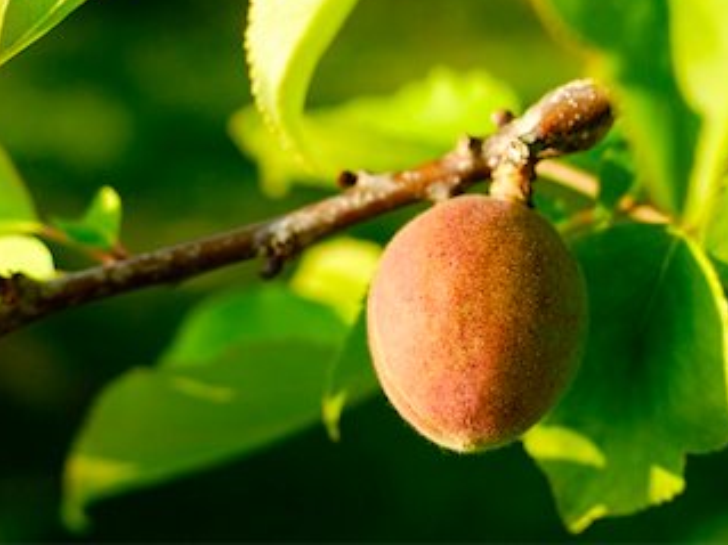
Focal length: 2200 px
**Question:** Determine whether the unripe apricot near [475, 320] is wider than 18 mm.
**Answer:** yes

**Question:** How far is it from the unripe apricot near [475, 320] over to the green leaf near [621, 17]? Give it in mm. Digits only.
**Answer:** 74

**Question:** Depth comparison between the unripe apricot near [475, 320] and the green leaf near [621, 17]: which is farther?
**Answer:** unripe apricot

